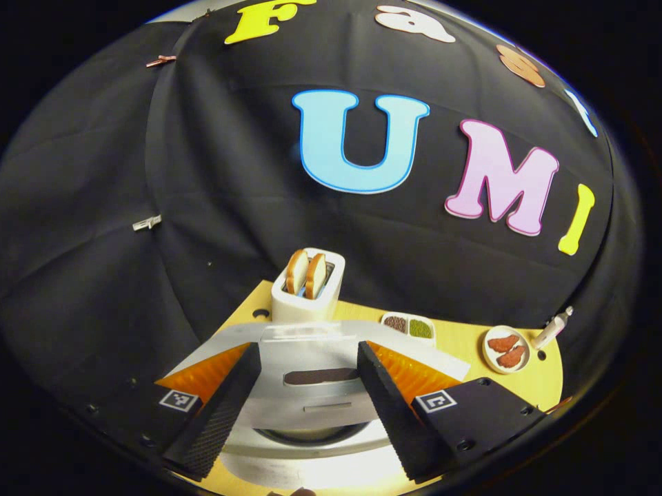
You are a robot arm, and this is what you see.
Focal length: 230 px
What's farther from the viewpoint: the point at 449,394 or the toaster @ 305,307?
the toaster @ 305,307
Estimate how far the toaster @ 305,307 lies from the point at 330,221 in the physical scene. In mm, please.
269mm
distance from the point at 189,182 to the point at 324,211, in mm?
427mm
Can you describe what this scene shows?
A gripper with two dark jaws and orange parts reaches over a light wooden table set with play-food style items, including a white toaster holding bread and small dishes of food. Behind the table hangs a black cloth decorated with large colorful letters.
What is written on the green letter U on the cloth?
The U is blue, and nothing is written on it.
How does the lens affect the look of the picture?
It is a wide fisheye view, with curved edges and dark corners.
